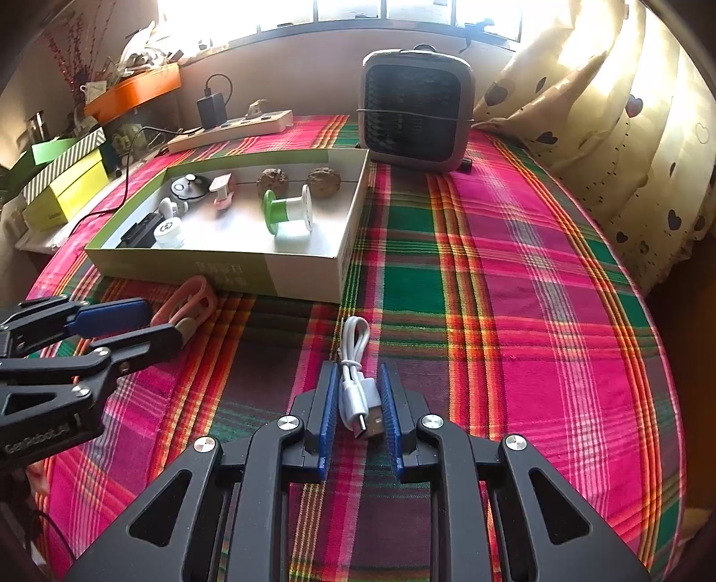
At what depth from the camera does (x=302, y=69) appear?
1.371 ft

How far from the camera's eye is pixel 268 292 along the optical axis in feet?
0.50

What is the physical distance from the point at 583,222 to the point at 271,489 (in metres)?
0.35

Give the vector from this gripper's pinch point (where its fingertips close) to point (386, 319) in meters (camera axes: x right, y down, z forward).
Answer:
(0.016, -0.026, 0.018)

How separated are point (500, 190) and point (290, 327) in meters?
0.25

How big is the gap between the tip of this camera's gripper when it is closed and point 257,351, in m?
0.05

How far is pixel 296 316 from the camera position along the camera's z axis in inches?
5.90

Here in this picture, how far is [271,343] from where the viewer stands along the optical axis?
139 mm

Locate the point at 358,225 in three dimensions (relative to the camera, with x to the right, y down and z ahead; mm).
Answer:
(2, -54, 196)

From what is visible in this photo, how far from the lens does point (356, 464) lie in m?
0.10

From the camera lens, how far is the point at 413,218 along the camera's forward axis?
8.13 inches

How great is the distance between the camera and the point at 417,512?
0.284 ft

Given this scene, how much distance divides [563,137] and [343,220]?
1.608ft

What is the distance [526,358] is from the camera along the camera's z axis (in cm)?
12.9

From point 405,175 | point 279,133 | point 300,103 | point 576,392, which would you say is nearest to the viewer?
point 576,392

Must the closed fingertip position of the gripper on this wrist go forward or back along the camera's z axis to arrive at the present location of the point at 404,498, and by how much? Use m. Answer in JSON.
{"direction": "back", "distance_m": 0.038}

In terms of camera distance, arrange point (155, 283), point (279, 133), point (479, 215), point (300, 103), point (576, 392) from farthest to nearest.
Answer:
point (300, 103) > point (279, 133) > point (479, 215) > point (155, 283) > point (576, 392)

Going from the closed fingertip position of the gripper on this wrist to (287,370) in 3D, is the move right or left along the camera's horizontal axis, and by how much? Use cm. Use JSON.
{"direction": "left", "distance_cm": 3.4}

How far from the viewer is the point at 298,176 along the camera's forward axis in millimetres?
238

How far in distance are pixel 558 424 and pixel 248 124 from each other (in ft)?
1.72

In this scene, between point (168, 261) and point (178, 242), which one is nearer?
point (168, 261)

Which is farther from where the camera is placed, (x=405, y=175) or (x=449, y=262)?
(x=405, y=175)

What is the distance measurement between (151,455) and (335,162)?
25.5 centimetres

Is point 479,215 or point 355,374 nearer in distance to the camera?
point 355,374

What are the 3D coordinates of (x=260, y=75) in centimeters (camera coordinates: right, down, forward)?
(-21.0, -49.7, 43.0)

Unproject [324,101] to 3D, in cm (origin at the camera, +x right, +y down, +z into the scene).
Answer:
(-6.6, -41.9, 47.0)

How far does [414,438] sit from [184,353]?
0.429 ft
